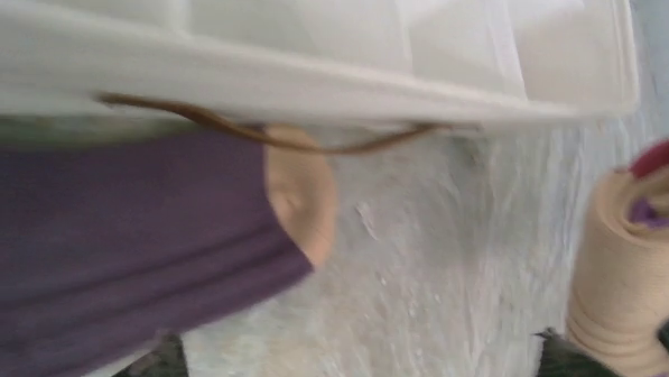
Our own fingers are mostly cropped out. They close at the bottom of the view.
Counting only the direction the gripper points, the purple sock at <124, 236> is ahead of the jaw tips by 7.7 centimetres.
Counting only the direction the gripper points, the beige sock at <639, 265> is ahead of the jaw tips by 6.2 centimetres.
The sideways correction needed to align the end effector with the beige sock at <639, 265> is 10.1 centimetres right.
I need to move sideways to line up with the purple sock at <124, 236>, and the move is 9.3 centimetres left.
